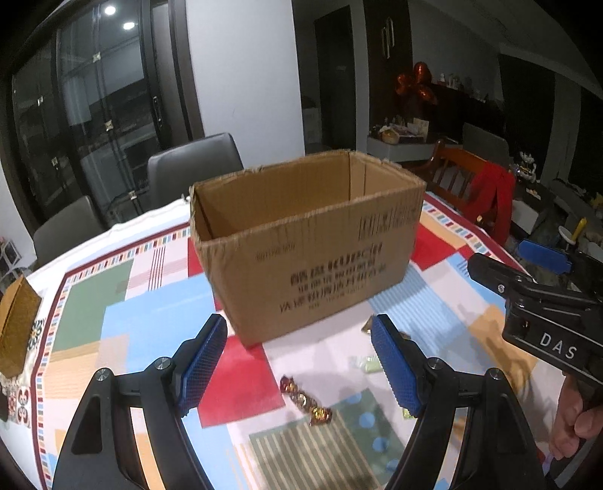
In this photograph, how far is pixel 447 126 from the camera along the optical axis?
7.347 ft

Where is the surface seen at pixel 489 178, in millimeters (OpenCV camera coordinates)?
(613, -251, 526)

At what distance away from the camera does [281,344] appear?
25.6cm

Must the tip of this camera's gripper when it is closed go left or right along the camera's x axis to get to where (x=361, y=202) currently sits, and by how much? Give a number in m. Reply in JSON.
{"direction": "right", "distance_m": 0.052}

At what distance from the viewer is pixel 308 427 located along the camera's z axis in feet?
0.598

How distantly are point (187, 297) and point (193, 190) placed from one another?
164 millimetres

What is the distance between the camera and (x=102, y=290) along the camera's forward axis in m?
0.338

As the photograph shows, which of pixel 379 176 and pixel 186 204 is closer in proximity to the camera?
pixel 379 176

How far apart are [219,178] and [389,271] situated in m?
0.239

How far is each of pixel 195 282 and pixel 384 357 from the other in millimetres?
322

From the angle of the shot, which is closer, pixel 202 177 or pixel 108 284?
pixel 108 284

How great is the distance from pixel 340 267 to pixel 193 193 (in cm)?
18.2

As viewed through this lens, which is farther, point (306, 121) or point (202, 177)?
point (306, 121)

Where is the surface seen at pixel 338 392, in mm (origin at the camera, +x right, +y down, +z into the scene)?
(41, 140, 208)

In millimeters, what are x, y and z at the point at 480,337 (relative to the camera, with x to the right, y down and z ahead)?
(239, 107, 222)

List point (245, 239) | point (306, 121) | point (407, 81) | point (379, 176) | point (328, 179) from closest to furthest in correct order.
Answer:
point (245, 239) < point (379, 176) < point (328, 179) < point (407, 81) < point (306, 121)

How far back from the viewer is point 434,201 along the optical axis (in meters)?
0.468

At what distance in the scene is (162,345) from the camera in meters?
0.256

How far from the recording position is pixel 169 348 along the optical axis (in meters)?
0.253

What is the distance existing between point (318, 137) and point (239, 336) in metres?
3.661

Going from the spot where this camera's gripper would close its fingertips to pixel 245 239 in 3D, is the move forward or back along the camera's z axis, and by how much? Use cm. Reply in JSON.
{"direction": "forward", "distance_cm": 3.3}

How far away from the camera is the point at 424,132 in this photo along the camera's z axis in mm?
2091

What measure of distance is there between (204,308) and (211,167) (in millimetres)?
670

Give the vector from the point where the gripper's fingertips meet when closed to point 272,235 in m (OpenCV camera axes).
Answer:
(-0.019, -0.050, 0.040)

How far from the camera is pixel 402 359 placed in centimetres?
7.4

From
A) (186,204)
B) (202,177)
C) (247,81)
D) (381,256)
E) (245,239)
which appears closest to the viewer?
(245,239)

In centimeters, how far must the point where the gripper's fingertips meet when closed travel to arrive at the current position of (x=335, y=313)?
16.3
